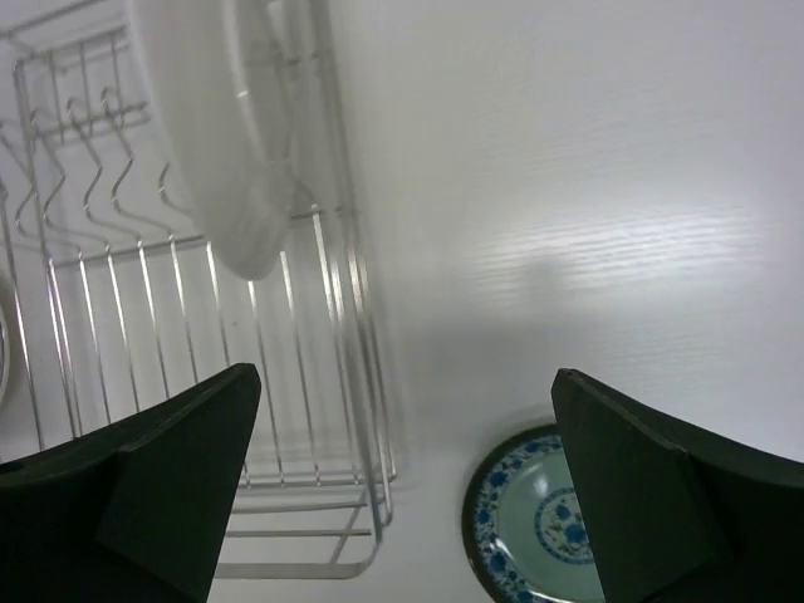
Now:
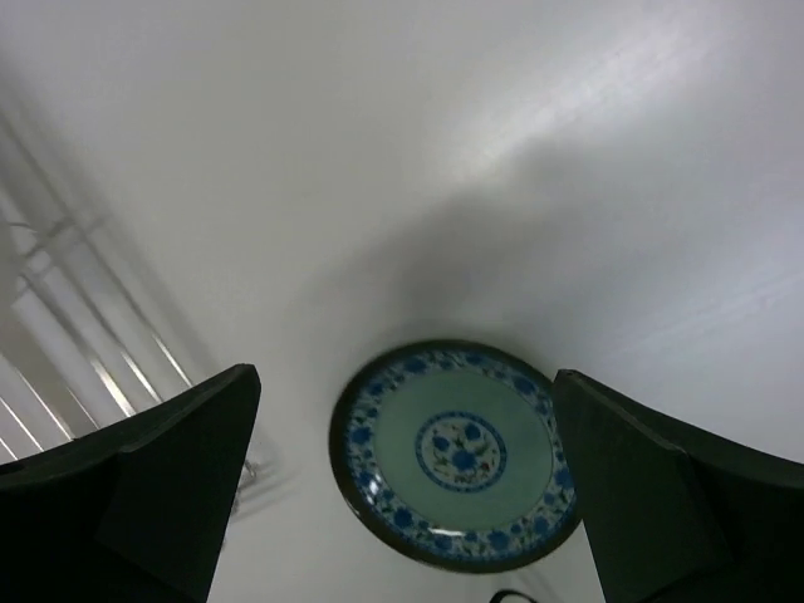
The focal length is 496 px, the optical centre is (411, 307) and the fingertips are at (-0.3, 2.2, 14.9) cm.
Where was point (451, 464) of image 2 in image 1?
[564, 535]
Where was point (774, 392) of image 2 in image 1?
out of view
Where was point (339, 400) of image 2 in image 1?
[471, 480]
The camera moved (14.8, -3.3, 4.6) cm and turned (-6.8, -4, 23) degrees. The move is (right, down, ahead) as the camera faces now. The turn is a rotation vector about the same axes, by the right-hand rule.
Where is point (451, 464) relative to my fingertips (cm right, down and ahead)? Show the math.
In image 1: (564, 535)
Lens distortion: small
With the camera's turn undone = (564, 535) rotated by (6.8, 4, -23) degrees = (661, 392)
Disparity in x = 661 − 451 = 210 px
Pixels from centre = 661 − 411 = 250 px
Depth = (focal length × move right − pixels from centre × move ahead) / disparity = (496 × 14.8 − 250 × 4.6) / 210 = (7340.8 − 1150) / 210 = 6190.8 / 210 = 29.5 cm
Right of the camera = (x − centre x) × depth / focal length = (451 − 411) × 29.5 / 496 = 2.4 cm
Down from the camera = (y − centre y) × depth / focal length = (464 − 307) × 29.5 / 496 = 9.3 cm
Offset = (right, down, depth) − fingertips = (2.4, 9.3, 29.5) − (-0.3, 2.2, 14.9) = (2.7, 7.1, 14.6) cm
Between the fingers? no
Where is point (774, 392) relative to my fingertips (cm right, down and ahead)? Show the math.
In image 1: out of view, so can't triangulate
Depth by eye ≈ 23.7 cm
Right of the camera ≈ 17.6 cm
Down from the camera ≈ 4.1 cm
Offset = (right, down, depth) − fingertips = (17.6, 4.1, 23.7) − (-0.3, 2.2, 14.9) = (17.9, 1.9, 8.8) cm
Between the fingers? no
